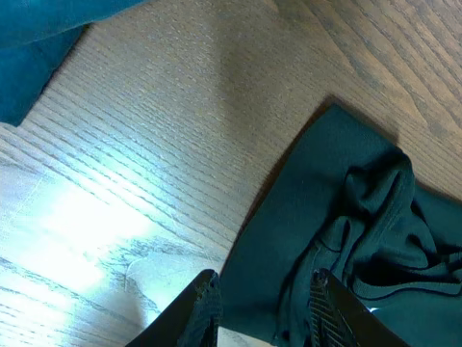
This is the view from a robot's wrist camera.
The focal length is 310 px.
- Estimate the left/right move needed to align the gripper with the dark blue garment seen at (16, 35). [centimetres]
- 11.0 cm to the left
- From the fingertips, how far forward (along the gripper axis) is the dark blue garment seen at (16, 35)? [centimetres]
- 8.0 cm
